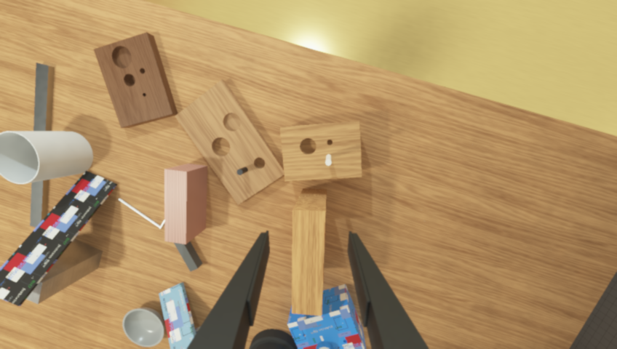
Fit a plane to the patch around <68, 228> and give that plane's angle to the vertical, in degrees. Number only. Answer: 55
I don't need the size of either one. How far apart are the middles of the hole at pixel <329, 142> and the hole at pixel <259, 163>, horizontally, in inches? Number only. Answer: 4.3
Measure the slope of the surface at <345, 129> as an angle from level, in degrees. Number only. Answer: 0
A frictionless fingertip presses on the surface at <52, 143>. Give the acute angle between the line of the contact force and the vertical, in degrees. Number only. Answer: 90
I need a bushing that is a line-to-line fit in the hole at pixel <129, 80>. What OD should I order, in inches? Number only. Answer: 0.7
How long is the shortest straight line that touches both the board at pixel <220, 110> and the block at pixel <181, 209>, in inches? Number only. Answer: 0.4
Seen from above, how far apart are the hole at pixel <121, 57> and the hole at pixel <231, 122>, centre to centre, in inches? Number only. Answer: 7.2
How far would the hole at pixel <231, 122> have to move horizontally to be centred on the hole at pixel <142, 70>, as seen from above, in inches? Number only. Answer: 5.8
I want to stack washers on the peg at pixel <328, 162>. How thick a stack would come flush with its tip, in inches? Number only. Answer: 2.4
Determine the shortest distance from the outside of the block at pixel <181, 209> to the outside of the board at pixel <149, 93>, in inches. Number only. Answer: 3.0
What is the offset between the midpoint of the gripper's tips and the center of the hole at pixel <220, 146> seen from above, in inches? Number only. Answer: 6.2
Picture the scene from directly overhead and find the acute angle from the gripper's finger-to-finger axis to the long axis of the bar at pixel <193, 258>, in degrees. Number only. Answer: 64
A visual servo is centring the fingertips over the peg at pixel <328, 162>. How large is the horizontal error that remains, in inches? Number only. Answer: 0.8
